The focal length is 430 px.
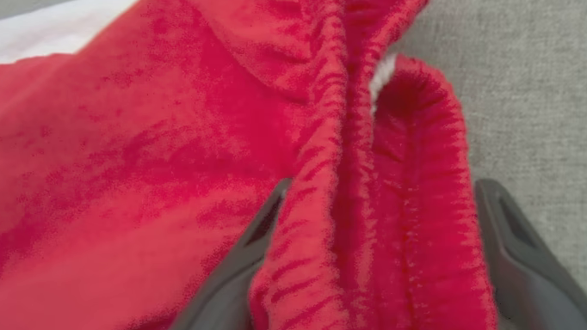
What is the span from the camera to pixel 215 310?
75mm

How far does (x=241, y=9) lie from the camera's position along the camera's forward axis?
0.382 feet

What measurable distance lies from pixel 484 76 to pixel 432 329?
0.209 feet

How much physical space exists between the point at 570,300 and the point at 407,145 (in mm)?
48

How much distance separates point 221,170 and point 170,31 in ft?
0.13

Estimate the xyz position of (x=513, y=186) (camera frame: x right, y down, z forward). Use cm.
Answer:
(4.8, 0.5, 8.6)

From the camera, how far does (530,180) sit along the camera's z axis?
3.33 inches

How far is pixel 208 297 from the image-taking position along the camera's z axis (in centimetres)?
7.7

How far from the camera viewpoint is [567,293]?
0.214 feet

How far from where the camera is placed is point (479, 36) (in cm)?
10.9

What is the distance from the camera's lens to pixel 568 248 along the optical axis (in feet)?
0.25

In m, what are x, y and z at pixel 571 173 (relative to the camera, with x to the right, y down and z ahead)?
(0.058, 0.002, 0.081)

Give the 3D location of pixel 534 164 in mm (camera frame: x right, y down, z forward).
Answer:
(52, 0, 86)

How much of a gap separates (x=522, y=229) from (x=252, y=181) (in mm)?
65

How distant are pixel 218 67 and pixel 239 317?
70 mm

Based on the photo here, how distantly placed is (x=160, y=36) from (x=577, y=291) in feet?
0.38

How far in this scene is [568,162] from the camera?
8.2cm

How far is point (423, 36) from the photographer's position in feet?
0.39
